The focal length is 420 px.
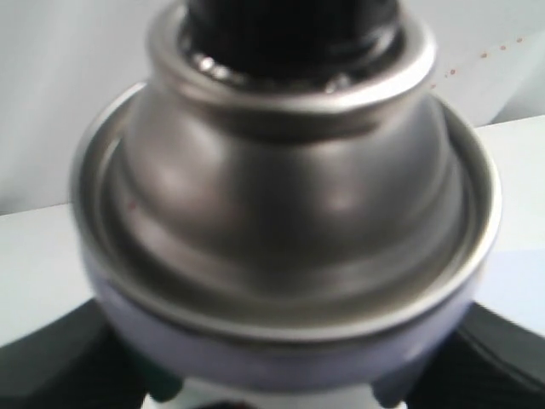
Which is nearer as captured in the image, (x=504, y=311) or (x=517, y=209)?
(x=504, y=311)

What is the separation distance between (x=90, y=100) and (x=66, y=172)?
0.370ft

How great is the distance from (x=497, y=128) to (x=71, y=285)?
59.3cm

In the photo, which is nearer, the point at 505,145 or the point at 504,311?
the point at 504,311

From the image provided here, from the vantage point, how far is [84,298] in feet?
1.469

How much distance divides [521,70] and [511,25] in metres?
0.073

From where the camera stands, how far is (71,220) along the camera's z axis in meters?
0.549

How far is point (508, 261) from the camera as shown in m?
0.427

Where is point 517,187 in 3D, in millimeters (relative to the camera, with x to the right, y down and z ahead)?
(295, 3, 508)

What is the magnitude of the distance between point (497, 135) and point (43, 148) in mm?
595

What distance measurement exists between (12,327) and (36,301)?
33mm

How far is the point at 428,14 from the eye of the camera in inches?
18.53

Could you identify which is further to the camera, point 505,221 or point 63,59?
point 505,221

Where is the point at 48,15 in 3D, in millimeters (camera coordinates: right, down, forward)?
(-210, -161, 401)

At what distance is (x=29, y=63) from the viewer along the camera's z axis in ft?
1.408

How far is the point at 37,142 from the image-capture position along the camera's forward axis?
493 mm

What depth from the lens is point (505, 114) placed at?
0.594 metres

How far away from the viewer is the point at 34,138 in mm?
488

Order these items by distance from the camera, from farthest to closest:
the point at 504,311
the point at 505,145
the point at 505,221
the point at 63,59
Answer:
the point at 505,145 > the point at 505,221 > the point at 63,59 > the point at 504,311

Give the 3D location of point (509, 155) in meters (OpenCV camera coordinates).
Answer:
(0.314, -0.040, 0.556)

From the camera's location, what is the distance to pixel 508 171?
533 millimetres

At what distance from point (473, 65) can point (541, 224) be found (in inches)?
8.17

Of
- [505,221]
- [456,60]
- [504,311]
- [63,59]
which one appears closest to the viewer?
[504,311]
